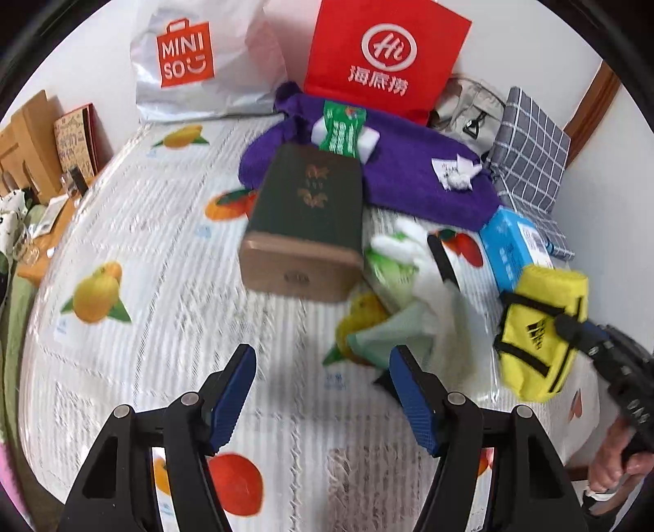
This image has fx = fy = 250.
Q1. Tell me if the green box near column 309, row 213 is beyond 100 millimetres from the camera. Return a boolean.
A1. True

Q2. Can you see whether point column 164, row 249 or point column 283, row 435 is farther from the camera?
A2. Point column 164, row 249.

Q3. Work out how much farther point column 348, row 120 lies from the camera than point column 282, row 378 does. Report lengths in mm. A rough figure will do.
A3. 102 millimetres.

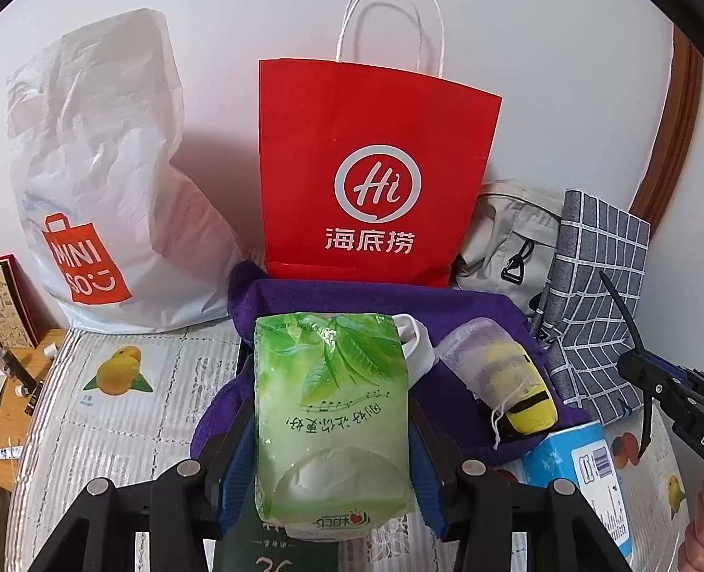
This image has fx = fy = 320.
Q4. Tell me if the red paper bag near column 372, row 171 is beyond 450 millimetres from the camera. Return a boolean.
A4. False

Q5. Can you see whether the fruit-print cover near column 127, row 432 or the green tissue pack near column 330, row 422 is farther from the camera?
A5. The fruit-print cover.

